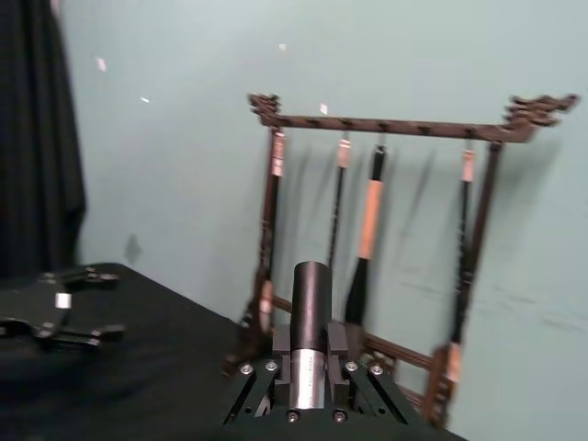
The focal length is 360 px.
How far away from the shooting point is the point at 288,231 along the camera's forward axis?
1.742 feet

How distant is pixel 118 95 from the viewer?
31.04 inches

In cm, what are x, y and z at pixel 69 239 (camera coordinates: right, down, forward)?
(-59.6, 5.0, 96.2)

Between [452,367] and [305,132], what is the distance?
33.1cm

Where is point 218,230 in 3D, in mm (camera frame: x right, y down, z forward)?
(-128, 16, 631)

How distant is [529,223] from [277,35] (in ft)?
1.318

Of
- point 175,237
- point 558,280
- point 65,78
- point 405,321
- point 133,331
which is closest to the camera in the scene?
point 558,280

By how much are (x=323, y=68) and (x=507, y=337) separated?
38.1 cm

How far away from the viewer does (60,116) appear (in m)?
0.884

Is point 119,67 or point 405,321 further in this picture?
point 119,67

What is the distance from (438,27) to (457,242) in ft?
0.754

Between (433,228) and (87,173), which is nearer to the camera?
(433,228)

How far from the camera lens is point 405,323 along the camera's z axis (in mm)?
432

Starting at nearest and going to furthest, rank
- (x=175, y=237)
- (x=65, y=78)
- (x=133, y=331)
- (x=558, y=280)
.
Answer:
1. (x=558, y=280)
2. (x=133, y=331)
3. (x=175, y=237)
4. (x=65, y=78)

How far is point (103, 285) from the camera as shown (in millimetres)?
411

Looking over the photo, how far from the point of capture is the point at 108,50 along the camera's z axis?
2.607 ft

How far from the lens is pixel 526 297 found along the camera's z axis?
1.156 ft

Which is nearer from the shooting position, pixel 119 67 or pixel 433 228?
pixel 433 228

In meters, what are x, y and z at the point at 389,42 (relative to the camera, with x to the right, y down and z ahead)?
(0.112, -0.206, 0.416)

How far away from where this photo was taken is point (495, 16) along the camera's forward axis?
0.348 m

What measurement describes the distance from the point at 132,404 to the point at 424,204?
0.401 metres

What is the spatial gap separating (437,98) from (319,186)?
0.594 feet

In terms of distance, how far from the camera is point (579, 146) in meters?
0.315
